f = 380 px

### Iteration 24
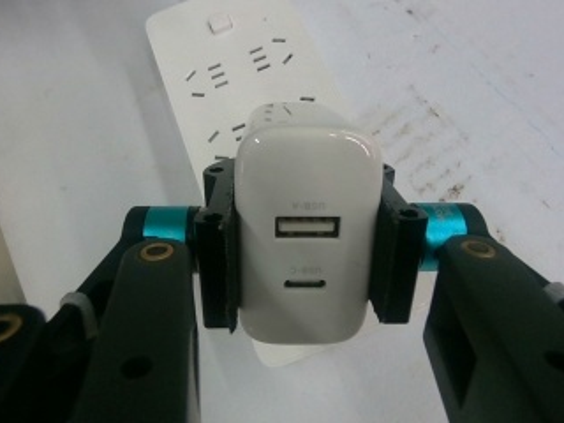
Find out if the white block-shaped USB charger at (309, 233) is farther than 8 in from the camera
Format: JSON {"result": false}
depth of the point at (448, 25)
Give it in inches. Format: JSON {"result_in": 9.7}
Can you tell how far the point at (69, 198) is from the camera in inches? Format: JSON {"result_in": 9.1}

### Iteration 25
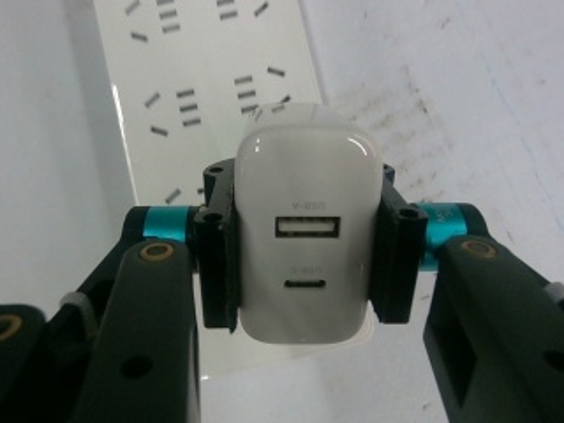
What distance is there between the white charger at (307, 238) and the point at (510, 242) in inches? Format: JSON {"result_in": 5.8}
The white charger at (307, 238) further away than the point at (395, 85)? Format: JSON {"result": false}
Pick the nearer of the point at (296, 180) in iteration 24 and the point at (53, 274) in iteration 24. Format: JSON {"result": "point at (296, 180) in iteration 24"}
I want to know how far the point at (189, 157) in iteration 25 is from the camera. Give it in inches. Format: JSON {"result_in": 6.3}
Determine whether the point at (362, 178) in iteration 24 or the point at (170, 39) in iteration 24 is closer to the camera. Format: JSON {"result": "point at (362, 178) in iteration 24"}
